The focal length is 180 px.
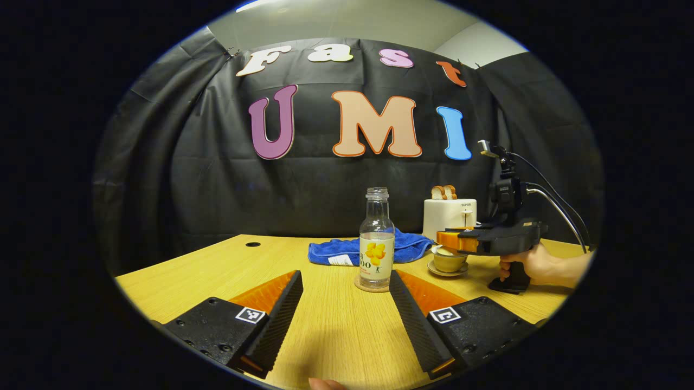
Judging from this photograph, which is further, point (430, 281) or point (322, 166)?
point (322, 166)

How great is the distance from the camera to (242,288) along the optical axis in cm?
24.4

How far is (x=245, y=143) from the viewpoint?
23.21 inches

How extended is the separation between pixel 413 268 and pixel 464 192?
0.501 meters

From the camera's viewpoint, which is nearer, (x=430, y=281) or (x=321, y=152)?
(x=430, y=281)

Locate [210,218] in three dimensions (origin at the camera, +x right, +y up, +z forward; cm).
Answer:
(-59.3, -10.1, 57.7)

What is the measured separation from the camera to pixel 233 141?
58.2 centimetres

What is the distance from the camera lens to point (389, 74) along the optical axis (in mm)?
575

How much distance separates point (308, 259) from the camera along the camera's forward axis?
413mm

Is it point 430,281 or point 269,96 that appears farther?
point 269,96

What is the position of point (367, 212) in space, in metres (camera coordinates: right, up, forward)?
(0.034, -0.028, 0.285)

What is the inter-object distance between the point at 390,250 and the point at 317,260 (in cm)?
21.5

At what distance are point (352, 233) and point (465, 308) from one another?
24.01 inches

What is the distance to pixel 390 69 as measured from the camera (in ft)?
1.882

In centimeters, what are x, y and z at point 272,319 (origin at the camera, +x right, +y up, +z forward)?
(-4.1, -7.7, 6.7)

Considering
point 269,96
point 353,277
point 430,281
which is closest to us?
point 430,281

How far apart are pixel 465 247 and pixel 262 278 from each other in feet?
1.313

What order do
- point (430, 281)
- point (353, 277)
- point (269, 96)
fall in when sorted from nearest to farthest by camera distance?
point (430, 281), point (353, 277), point (269, 96)

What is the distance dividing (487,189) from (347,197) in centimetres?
66.5

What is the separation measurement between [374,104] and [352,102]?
87 millimetres

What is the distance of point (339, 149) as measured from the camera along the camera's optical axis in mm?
588

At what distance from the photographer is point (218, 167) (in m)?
0.580

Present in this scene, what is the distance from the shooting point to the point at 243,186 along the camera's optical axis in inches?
24.01
